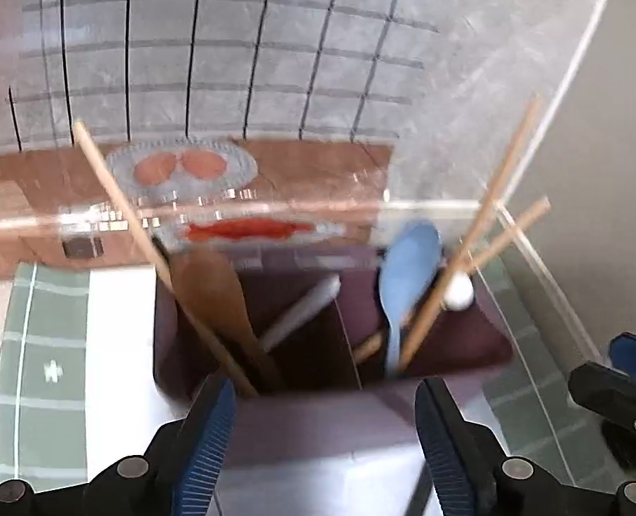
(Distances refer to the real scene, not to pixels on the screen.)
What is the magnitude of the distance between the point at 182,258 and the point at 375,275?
0.112m

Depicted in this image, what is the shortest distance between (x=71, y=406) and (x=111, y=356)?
0.159 feet

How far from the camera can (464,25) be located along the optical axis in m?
0.262

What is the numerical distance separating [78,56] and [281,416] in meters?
0.235

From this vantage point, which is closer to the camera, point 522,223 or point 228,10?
point 228,10

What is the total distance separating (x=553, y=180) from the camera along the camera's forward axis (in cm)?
35.1

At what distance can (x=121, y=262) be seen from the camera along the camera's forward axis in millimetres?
325

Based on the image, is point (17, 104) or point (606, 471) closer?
point (17, 104)

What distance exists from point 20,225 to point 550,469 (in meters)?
0.458

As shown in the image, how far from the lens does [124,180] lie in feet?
0.947

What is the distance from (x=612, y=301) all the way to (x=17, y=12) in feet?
1.529

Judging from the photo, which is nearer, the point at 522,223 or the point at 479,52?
the point at 522,223

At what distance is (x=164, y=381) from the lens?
174mm

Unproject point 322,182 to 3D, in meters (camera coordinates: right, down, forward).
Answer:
(0.004, -0.060, 0.340)

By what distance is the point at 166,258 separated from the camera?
0.211m

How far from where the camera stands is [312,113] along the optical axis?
0.959 feet

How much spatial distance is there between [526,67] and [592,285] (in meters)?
0.190

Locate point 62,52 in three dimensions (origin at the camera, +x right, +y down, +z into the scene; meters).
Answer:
(-0.153, -0.125, 0.206)

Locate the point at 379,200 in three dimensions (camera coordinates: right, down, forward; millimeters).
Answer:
(52, -49, 365)

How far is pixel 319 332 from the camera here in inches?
9.79

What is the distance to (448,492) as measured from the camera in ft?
0.267
